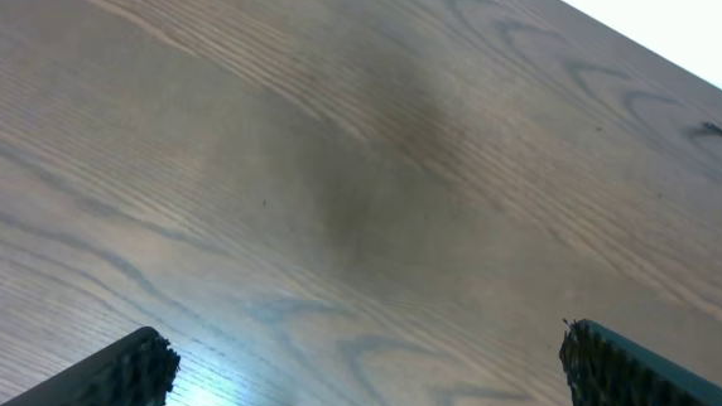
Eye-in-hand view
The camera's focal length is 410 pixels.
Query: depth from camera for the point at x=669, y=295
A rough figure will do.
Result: Seen from the camera, the point at x=669, y=295 lies at a depth of 498mm.
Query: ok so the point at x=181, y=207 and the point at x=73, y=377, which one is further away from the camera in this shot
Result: Depth comparison of the point at x=181, y=207 and the point at x=73, y=377: the farther is the point at x=181, y=207.
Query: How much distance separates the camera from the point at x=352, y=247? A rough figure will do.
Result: Seen from the camera, the point at x=352, y=247 lies at a depth of 443mm.
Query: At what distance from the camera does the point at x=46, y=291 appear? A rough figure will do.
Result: By my estimate, the point at x=46, y=291 is 381mm from the camera.
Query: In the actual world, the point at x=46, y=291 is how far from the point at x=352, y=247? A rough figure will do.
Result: Going straight from the point at x=46, y=291 to the point at x=352, y=247 covers 293mm.
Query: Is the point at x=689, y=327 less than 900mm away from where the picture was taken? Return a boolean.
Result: true
